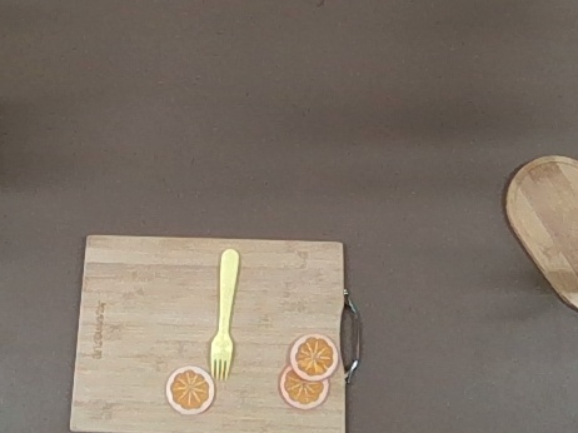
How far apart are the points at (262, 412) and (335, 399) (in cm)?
9.0
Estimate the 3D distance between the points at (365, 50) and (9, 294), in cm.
58.5
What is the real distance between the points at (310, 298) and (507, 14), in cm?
50.1
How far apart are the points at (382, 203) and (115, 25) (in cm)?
45.0
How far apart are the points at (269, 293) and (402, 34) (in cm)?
41.6
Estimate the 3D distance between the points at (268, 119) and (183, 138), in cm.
11.9
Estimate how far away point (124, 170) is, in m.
1.11
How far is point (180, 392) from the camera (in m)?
0.99
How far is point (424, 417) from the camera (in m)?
0.99
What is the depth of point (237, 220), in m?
1.08
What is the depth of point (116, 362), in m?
1.01
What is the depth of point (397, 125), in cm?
112.3
